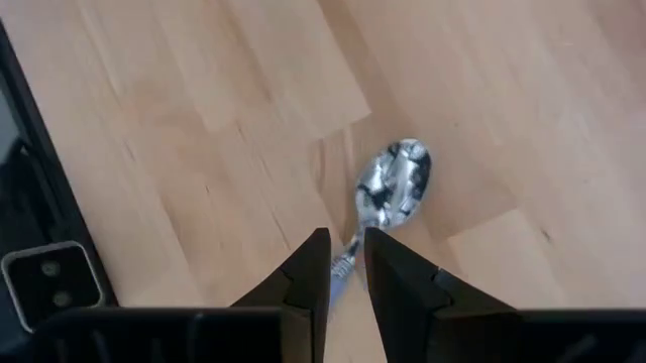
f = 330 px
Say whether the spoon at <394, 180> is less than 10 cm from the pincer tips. Yes
